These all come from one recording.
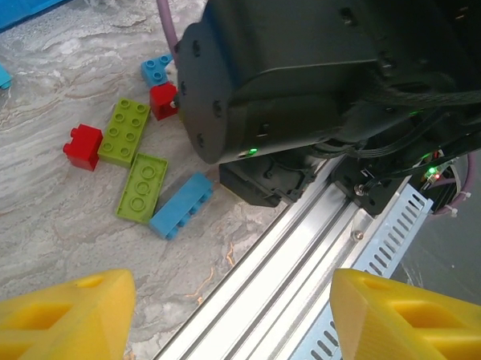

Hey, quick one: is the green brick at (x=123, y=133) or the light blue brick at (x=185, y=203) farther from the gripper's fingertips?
The green brick

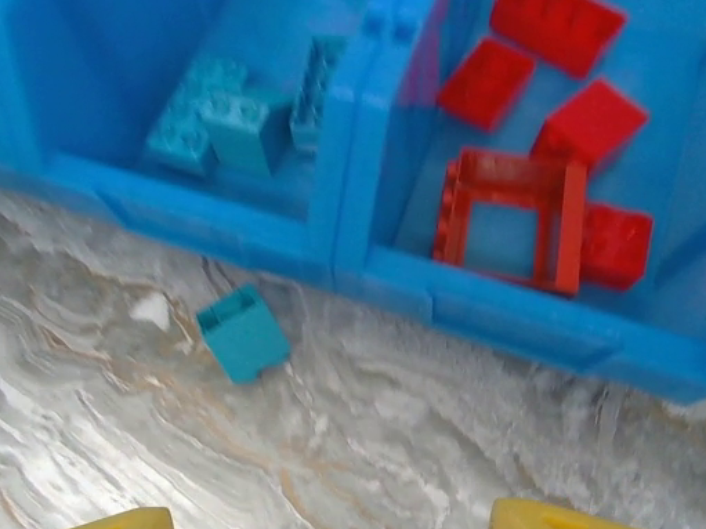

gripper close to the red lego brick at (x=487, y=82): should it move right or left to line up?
Right

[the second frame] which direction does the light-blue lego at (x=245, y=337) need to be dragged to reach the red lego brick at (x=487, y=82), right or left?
Right

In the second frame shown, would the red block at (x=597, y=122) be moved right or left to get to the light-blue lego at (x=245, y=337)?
Left

